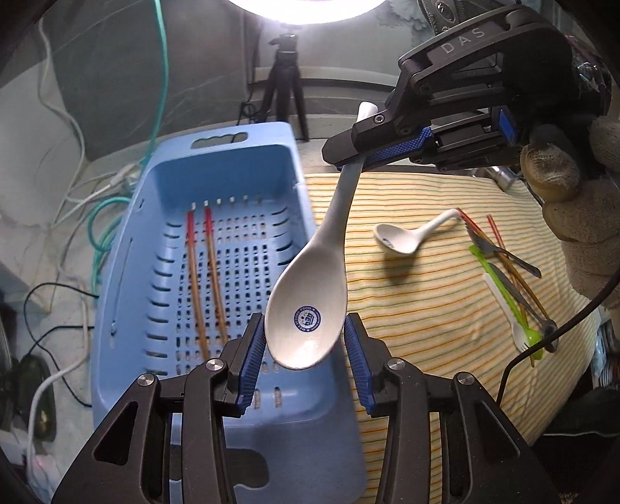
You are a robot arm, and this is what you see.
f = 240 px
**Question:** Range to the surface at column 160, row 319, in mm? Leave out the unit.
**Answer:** 200

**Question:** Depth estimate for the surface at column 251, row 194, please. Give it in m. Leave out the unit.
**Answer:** 0.291

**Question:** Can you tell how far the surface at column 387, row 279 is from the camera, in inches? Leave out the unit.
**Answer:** 8.4

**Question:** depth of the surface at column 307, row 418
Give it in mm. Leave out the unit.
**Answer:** 110

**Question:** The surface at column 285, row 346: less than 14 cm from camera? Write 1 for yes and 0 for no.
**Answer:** 1

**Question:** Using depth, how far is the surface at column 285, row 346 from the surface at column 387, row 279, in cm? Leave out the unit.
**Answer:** 13.8

